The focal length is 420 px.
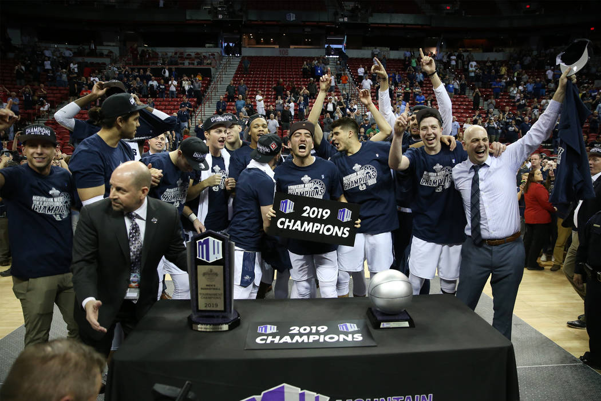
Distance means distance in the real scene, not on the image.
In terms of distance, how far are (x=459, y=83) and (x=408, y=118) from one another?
21.6 m

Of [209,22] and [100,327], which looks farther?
[209,22]

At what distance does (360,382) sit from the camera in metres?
1.89

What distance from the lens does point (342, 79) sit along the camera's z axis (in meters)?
22.1

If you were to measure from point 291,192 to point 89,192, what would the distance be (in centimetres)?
153

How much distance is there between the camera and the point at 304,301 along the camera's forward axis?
248 centimetres

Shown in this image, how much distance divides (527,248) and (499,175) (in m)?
4.35

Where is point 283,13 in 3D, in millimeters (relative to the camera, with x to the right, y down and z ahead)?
(-1194, -12783, 28812)

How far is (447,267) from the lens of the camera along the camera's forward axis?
3.78 meters

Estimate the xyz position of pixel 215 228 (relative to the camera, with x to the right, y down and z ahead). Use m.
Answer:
(-0.84, 0.28, 4.16)

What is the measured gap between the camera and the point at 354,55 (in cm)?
2906

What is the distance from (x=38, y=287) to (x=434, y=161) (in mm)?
3274

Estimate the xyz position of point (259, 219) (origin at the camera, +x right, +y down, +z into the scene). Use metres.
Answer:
(-0.35, 0.16, 3.56)

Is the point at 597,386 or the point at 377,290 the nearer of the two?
the point at 377,290

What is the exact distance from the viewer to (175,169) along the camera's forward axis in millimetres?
3645

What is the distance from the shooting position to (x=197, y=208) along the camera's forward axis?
414 cm

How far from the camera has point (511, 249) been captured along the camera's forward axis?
3258 millimetres

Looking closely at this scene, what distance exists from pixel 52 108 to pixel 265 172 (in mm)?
19679

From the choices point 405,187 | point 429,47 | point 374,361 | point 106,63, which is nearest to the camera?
point 374,361

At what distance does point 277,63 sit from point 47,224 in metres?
25.3

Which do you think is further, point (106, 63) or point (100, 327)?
point (106, 63)

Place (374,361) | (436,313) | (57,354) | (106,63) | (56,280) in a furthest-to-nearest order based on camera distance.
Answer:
(106,63), (56,280), (436,313), (374,361), (57,354)

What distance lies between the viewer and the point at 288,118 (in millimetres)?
15750
